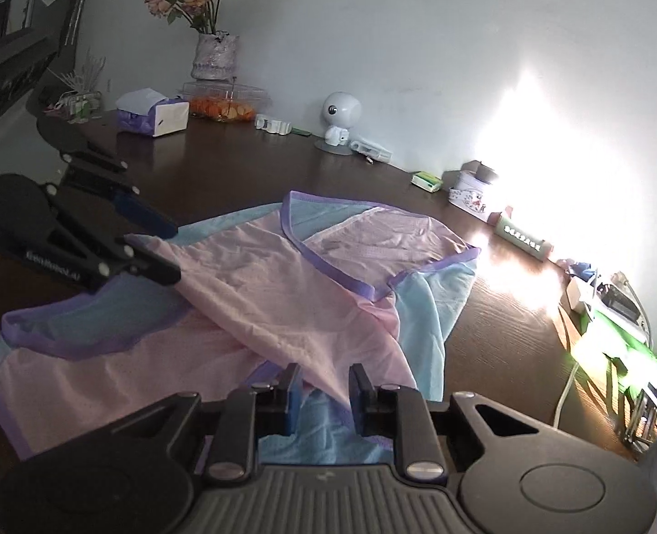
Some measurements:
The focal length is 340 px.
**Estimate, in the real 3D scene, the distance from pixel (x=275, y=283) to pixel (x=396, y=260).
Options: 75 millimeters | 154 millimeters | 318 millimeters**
154 millimeters

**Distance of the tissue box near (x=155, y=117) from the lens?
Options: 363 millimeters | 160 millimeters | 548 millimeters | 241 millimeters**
548 millimeters

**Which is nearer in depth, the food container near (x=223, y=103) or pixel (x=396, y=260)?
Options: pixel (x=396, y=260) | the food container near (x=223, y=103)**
pixel (x=396, y=260)

